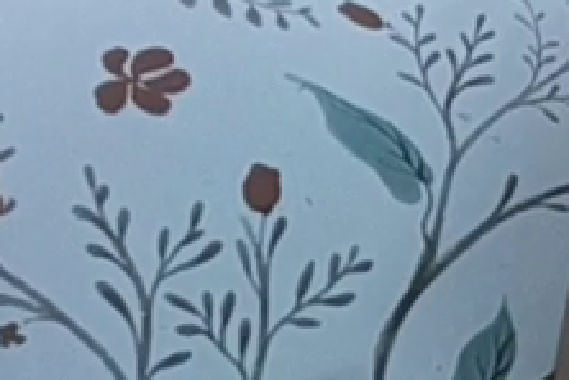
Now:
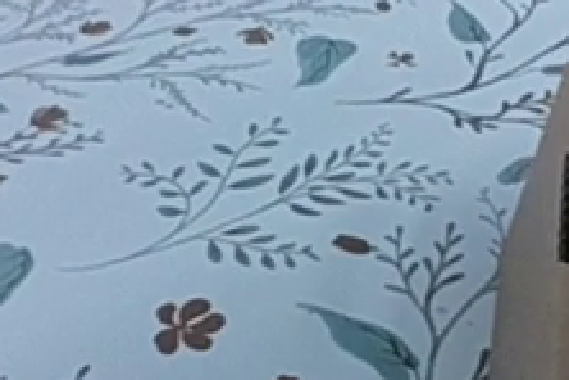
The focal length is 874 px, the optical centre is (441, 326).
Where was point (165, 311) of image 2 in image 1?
[114, 58]
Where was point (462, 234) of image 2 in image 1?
[493, 31]
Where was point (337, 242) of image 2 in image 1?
[343, 9]
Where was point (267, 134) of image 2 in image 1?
out of view
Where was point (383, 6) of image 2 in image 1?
out of view
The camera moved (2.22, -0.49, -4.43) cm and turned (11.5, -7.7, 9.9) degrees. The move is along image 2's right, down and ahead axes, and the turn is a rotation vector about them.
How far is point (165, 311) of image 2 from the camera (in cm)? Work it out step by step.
Match in image 1: (114, 58)
Lens distortion: too large to triangulate
Depth by eye ≈ 19.4 cm
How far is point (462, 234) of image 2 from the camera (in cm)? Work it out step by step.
Match in image 1: (493, 31)
Lens distortion: too large to triangulate
Depth by eye ≈ 22.7 cm
